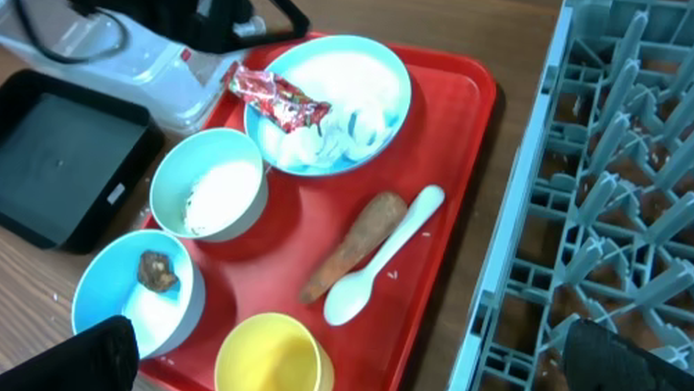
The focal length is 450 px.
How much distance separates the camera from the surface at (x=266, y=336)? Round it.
Approximately 34 cm

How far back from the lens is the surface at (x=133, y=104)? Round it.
Approximately 51 cm

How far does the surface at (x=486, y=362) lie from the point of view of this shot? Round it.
Approximately 35 cm

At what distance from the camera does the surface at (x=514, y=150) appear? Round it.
Approximately 43 cm

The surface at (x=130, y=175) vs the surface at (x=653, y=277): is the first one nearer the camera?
Nope

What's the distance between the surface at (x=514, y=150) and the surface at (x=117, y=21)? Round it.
Approximately 59 cm

